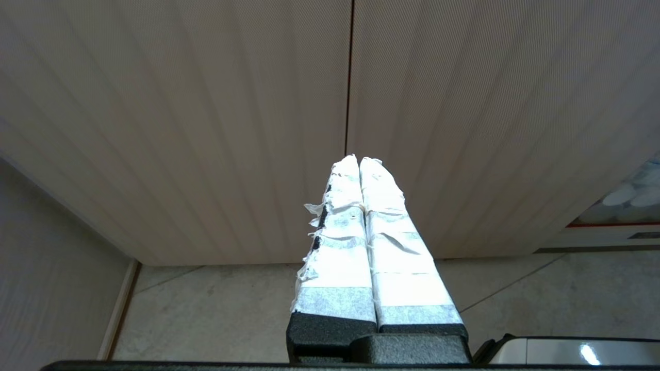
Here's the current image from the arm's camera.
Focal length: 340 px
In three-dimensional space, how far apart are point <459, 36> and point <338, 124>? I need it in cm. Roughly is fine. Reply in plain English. Best guess: 15 centimeters.
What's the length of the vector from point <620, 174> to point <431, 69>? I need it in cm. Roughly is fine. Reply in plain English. Roughly 37 centimeters.
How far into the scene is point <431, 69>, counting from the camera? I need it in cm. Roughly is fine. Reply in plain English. Point <431, 69> sits about 32 centimeters away.
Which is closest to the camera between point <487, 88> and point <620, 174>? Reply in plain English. Closer: point <487, 88>
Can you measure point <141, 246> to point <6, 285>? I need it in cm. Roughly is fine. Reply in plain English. I get 19 centimeters.
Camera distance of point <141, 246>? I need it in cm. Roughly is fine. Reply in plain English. Approximately 63 centimeters.
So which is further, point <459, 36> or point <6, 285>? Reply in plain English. That's point <6, 285>.
